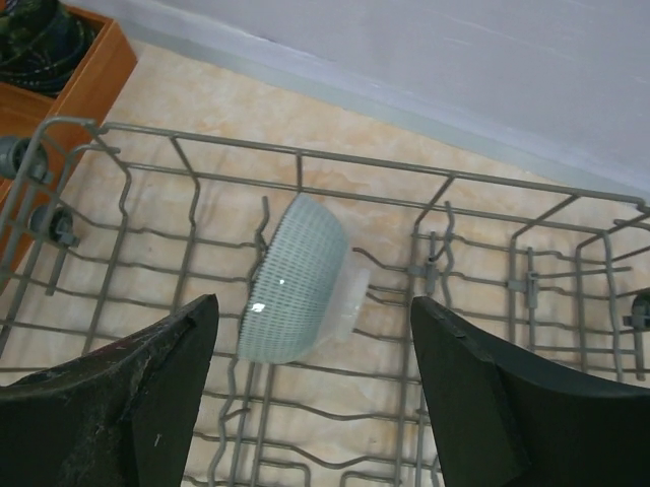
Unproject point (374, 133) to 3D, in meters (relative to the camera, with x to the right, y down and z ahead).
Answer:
(0.046, -0.105, 0.367)

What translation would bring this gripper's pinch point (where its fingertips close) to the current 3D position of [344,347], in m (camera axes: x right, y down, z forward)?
(0.019, 0.059, 0.163)

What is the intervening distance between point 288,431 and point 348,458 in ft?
0.16

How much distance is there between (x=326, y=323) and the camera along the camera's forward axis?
22.3 cm

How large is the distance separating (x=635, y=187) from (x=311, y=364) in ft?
1.13

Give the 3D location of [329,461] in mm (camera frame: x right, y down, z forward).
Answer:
(3, 156, 288)

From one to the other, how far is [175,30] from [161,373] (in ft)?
1.31

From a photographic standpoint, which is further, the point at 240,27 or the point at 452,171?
the point at 240,27

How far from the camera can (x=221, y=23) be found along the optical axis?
386 mm

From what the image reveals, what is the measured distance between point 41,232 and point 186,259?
10.0 cm

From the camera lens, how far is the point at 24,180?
0.805 feet

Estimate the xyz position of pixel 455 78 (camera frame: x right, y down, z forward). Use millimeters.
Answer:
(115, -149, 349)

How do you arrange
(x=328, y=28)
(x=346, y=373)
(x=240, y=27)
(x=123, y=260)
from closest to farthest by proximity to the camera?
(x=346, y=373) → (x=123, y=260) → (x=328, y=28) → (x=240, y=27)

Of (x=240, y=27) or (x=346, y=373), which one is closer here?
(x=346, y=373)

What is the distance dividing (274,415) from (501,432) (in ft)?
0.81

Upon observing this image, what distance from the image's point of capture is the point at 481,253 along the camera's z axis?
1.108 ft

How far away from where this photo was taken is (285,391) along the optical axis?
0.30 metres

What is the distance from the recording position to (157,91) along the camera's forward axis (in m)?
0.37

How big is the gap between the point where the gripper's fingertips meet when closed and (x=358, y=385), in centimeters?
18.0

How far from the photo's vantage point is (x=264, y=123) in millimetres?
366

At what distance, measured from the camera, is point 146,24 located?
39.0 centimetres

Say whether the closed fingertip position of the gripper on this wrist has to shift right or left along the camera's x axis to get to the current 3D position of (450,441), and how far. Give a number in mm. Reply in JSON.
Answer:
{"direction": "right", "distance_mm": 37}

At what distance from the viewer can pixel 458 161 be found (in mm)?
363

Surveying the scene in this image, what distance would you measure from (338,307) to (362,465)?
5.62 inches

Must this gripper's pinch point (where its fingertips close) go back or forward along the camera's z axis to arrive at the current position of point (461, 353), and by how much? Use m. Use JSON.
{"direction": "back", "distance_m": 0.052}

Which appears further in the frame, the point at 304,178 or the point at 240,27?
the point at 240,27

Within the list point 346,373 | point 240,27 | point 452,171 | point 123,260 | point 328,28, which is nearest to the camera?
point 452,171
